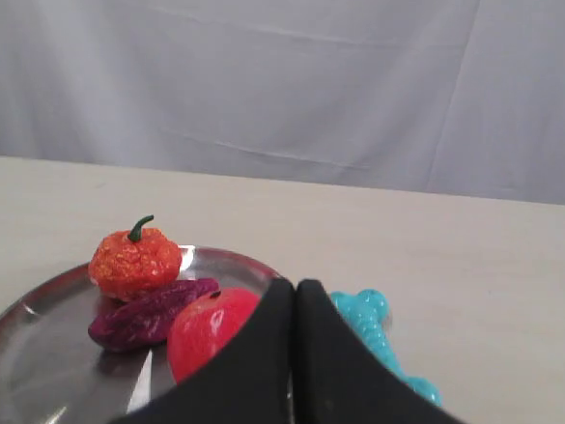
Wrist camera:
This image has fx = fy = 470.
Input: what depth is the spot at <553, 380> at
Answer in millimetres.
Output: Depth: 367 millimetres.
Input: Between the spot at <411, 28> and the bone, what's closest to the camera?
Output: The bone sits closer.
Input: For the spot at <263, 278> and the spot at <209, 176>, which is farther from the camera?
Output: My answer is the spot at <209, 176>.
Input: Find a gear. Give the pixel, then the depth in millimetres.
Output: I don't see a gear.
